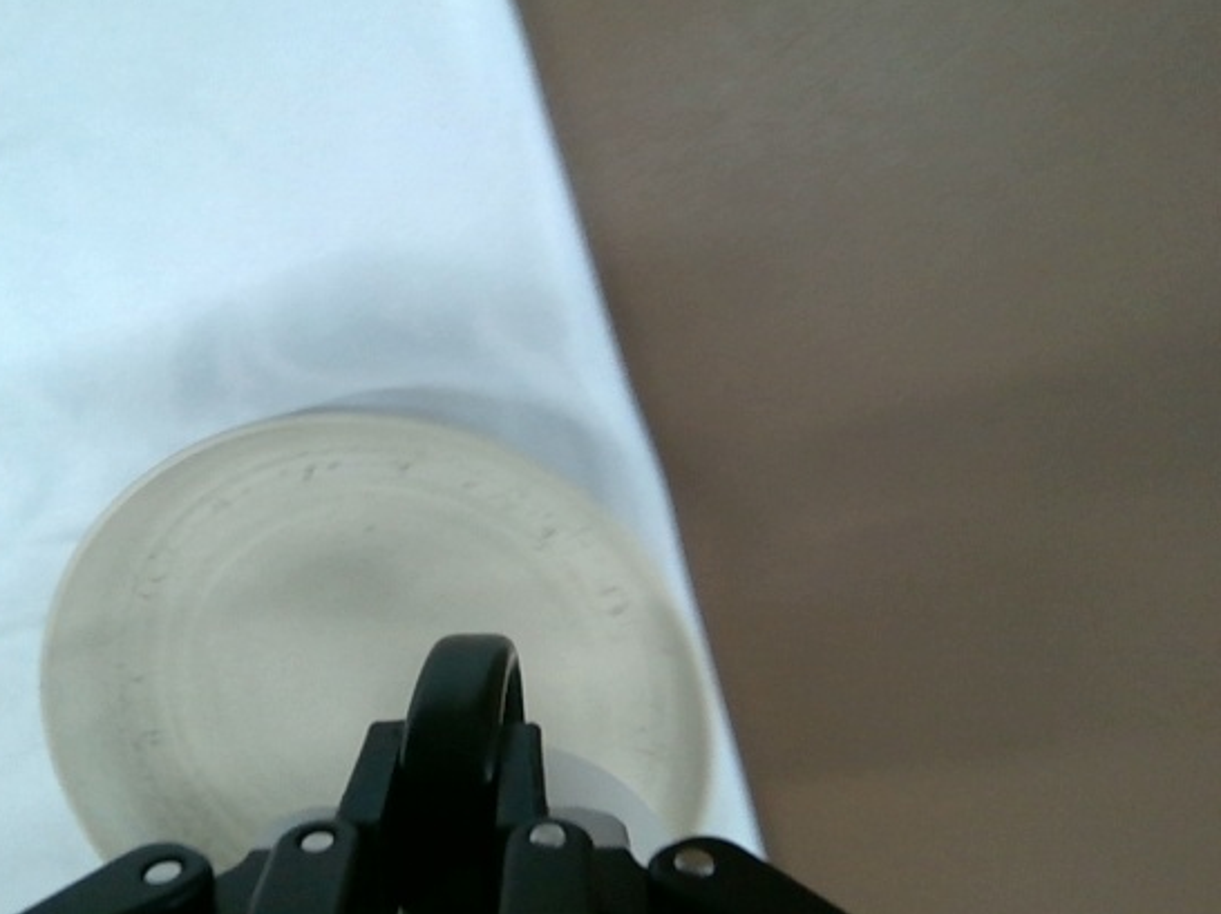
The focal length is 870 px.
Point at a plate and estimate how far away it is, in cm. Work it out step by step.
Position in the image: (253, 606)
Opposite edges: (44, 654), (678, 613)
Span in pixels = sqrt((678 - 44)**2 + (654 - 613)**2) = 635 px
Real span ~ 21.9 cm
Distance from the camera = focal length * real span / span in pixels = 870 * 21.9 / 635 = 30.0 cm
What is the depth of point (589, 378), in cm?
27.2
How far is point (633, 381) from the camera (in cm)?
27.5
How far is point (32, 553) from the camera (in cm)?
31.1
